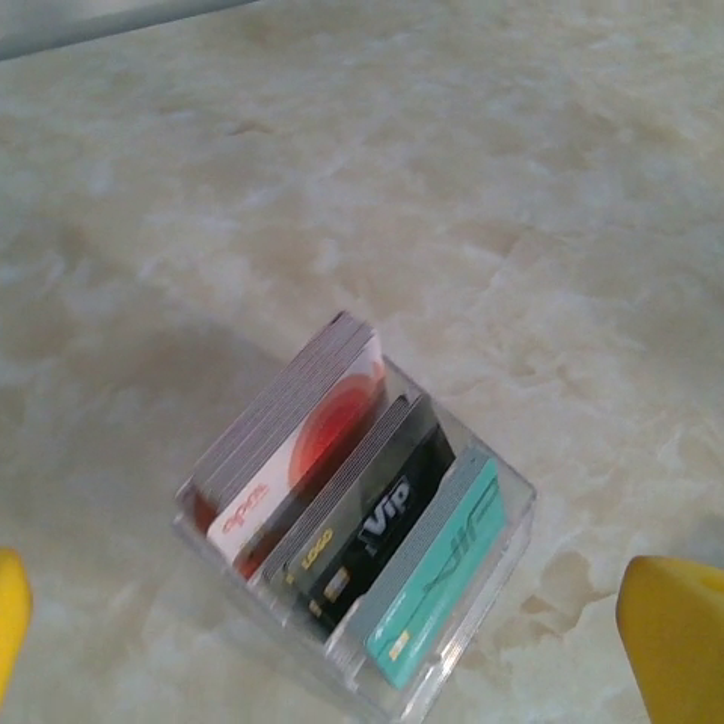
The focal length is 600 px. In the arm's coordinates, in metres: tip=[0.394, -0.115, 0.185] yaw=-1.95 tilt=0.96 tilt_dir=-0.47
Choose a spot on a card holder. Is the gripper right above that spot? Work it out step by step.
Card holder: at (380, 614)
Spot straight below the gripper: (271, 650)
Offset right in the picture: about 0.034 m
Offset up in the picture: about 0.008 m
Picture right, in the arm's axes = (cos(yaw), sin(yaw)) = (cos(-1.95), sin(-1.95)) = (-0.370, -0.929)
Picture up, in the arm's axes = (-sin(yaw), cos(yaw)) = (0.929, -0.370)
Move = offset right * picture right + offset up * picture up = 0.034 * (-0.370, -0.929) + 0.008 * (0.929, -0.370) = (-0.005, -0.035) m
New position = tip + move = (0.394, -0.115) + (-0.005, -0.035) = (0.389, -0.150) m
Length of the move = sqrt((-0.005)^2 + (-0.035)^2) = 0.035 m
Lined up (within 0.02 m)? 0.035 >= 0.02, so no
